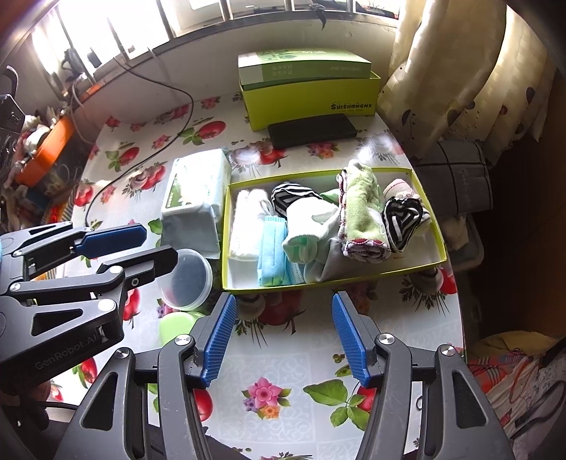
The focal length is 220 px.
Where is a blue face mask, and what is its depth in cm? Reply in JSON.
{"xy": [272, 254], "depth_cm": 24.7}
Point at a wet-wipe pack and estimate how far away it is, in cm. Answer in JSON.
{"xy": [195, 191], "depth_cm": 26.2}
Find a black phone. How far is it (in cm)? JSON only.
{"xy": [311, 130], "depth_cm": 37.2}
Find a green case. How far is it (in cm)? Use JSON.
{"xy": [175, 325], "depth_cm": 20.0}
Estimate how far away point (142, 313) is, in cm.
27.0
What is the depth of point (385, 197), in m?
0.281
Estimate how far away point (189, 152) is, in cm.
40.1
